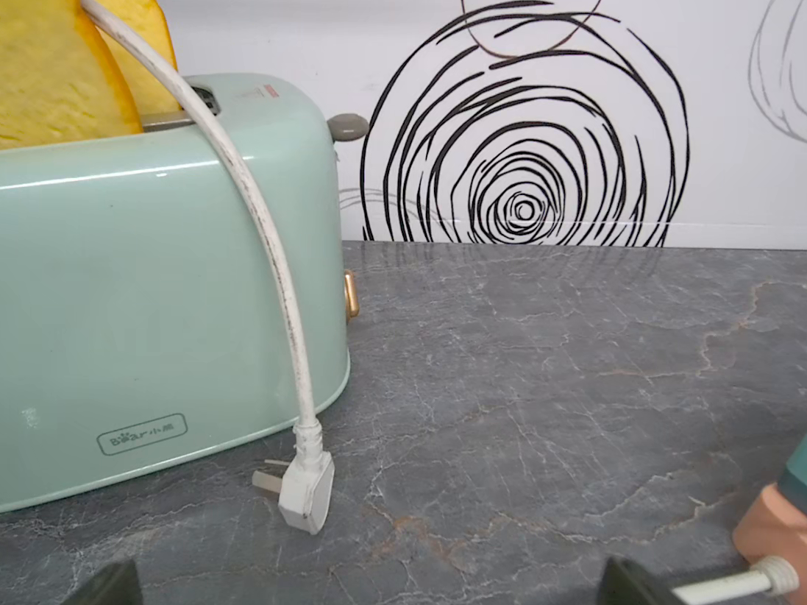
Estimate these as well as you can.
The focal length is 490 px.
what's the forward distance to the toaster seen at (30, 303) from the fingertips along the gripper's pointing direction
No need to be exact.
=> 11 cm
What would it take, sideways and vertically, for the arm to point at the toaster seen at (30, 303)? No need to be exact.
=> left: 13 cm, up: 0 cm
